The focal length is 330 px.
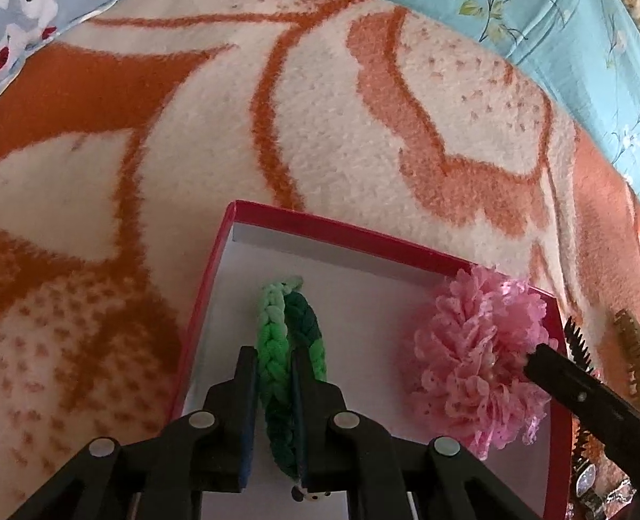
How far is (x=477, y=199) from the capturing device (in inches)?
9.17

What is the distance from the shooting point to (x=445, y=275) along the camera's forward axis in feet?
0.558

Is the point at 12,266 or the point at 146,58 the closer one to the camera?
the point at 12,266

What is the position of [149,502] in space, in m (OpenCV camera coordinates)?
(-0.031, 0.047, 0.044)

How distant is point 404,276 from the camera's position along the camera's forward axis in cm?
16.3

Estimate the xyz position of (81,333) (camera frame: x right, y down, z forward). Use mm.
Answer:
(-97, 30, 107)

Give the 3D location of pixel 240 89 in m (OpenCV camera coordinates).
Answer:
(-0.051, -0.116, 0.196)

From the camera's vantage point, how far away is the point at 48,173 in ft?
0.432

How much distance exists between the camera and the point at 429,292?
0.167 metres

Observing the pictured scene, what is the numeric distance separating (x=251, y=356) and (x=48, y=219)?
0.411ft

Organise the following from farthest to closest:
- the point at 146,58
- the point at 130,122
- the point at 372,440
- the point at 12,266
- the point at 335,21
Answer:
the point at 335,21
the point at 146,58
the point at 130,122
the point at 12,266
the point at 372,440

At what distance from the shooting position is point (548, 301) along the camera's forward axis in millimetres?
179

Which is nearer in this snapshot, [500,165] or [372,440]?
[372,440]

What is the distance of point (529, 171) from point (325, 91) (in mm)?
224

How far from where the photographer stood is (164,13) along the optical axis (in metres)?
0.206

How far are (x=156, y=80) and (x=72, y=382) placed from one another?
0.194 metres

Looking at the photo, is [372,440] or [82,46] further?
[82,46]

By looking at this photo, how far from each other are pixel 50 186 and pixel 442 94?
0.315m

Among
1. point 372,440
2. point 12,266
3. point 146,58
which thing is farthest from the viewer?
point 146,58

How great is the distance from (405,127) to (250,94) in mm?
115

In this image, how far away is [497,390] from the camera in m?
0.128

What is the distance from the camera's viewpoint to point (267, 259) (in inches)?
5.70

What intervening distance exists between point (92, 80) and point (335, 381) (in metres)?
0.247
